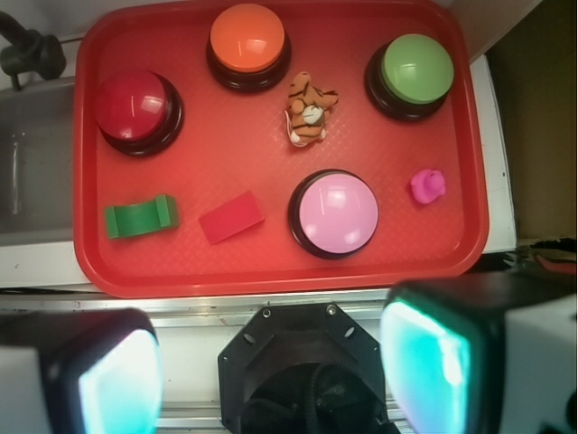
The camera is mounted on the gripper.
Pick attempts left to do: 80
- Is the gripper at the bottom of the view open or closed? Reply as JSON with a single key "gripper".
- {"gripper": "open"}
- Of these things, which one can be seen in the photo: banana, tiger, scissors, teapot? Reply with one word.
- Tiger
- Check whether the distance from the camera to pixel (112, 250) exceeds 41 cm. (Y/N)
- N
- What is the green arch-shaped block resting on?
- The red tray
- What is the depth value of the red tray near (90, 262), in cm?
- 27.8 cm
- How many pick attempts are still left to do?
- 80 pick attempts
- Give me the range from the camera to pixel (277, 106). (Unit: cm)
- 29.8 cm
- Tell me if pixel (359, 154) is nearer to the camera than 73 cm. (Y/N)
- Y
